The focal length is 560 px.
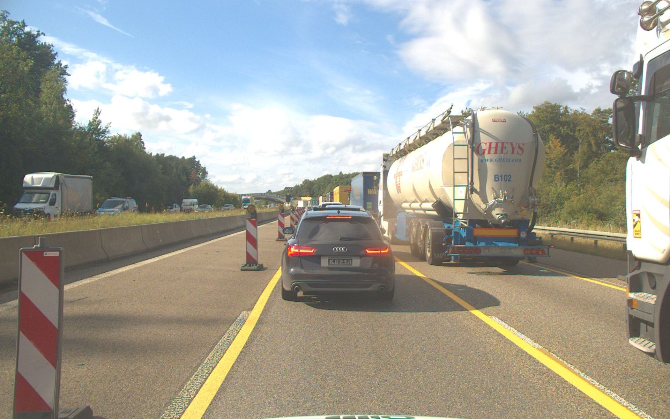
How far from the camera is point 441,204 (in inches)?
578

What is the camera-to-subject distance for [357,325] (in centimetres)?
720

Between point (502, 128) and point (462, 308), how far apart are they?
5.73 meters

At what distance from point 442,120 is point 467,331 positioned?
7.55 meters

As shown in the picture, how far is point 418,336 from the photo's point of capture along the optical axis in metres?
6.83

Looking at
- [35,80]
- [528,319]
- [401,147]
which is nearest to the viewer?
[528,319]

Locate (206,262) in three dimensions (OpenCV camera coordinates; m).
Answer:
(-3.62, 1.45, 15.23)

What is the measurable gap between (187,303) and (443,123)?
8083 millimetres

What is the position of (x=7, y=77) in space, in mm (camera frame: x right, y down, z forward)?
(-28415, -10476, 48059)

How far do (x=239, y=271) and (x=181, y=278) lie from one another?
5.79ft

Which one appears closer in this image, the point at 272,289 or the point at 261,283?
the point at 272,289

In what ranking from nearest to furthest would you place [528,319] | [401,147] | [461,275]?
[528,319]
[461,275]
[401,147]

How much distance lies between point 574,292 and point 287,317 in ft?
18.6

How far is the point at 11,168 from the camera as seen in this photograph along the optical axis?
50.2m

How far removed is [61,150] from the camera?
56115mm

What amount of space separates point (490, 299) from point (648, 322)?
15.0 feet

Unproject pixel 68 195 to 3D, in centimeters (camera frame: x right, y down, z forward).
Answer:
(-1871, -73, 3882)

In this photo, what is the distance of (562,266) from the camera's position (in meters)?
15.1

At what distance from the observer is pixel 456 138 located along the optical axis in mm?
13139

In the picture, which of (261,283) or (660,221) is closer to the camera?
(660,221)

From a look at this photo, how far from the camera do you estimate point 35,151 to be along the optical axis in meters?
54.0

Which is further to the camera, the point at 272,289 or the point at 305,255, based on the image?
the point at 272,289

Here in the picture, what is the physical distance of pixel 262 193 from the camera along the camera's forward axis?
1368 centimetres
